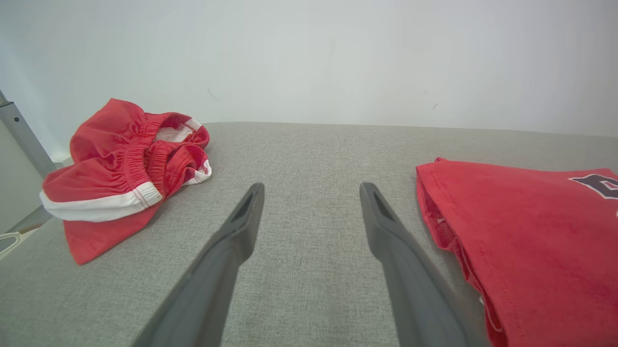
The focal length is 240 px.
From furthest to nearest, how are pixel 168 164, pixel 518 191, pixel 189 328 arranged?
1. pixel 168 164
2. pixel 518 191
3. pixel 189 328

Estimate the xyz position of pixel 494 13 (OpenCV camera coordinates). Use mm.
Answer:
(397, -364, 471)

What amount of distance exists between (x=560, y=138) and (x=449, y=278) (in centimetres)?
43.5

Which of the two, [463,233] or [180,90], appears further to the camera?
[180,90]

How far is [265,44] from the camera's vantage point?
1.776 ft

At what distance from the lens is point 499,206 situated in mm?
208

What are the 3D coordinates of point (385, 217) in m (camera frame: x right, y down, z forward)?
(0.029, 0.013, 0.088)

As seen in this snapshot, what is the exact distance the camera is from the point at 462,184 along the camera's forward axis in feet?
0.784

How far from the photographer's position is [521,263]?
16.6cm

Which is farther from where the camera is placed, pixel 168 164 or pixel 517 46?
pixel 517 46

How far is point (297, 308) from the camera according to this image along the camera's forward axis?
0.178m

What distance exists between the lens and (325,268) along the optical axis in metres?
0.199

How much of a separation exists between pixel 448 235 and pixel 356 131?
0.261m

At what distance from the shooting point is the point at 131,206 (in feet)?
0.710

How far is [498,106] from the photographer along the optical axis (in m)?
0.567

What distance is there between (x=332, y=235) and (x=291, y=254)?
42 millimetres

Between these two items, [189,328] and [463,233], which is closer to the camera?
[189,328]

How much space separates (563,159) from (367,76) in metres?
0.400

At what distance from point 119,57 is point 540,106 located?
1079mm

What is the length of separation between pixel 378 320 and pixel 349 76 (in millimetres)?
537

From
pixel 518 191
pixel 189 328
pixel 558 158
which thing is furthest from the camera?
pixel 558 158

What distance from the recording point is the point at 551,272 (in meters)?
0.162

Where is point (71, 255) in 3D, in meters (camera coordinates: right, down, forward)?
(-0.235, 0.072, 0.220)
